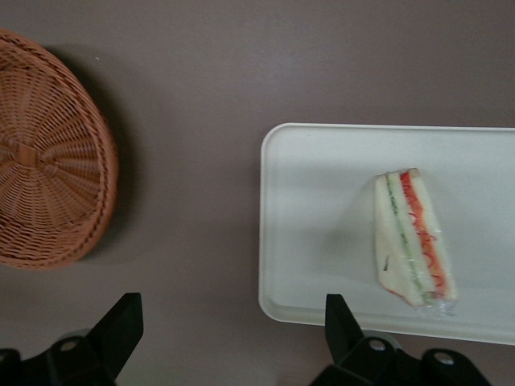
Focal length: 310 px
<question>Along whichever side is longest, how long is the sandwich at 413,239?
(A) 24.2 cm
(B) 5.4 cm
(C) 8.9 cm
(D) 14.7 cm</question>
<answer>D</answer>
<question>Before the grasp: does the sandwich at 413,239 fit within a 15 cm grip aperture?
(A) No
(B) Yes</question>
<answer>B</answer>
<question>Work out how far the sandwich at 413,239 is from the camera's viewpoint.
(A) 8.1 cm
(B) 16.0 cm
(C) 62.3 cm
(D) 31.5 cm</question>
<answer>D</answer>
